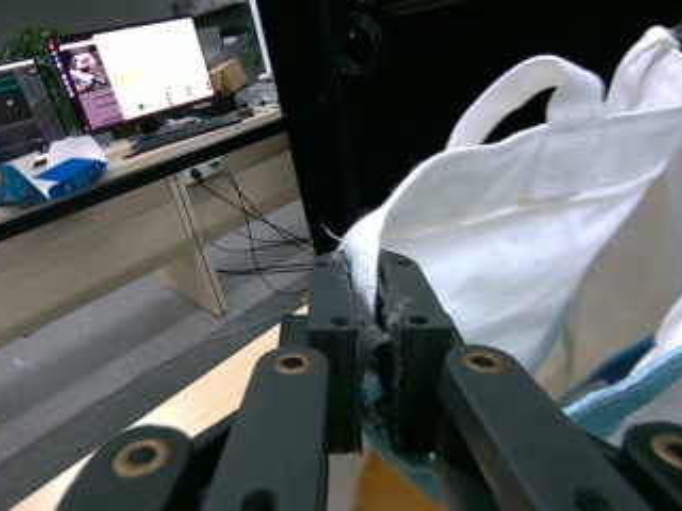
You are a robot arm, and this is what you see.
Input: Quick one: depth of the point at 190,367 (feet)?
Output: 6.1
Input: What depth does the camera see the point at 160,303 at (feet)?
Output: 7.8
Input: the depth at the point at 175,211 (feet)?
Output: 6.0
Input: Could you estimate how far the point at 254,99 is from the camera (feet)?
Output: 7.3
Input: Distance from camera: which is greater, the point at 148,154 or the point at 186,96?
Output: point at 186,96
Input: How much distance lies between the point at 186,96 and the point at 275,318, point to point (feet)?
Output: 3.6
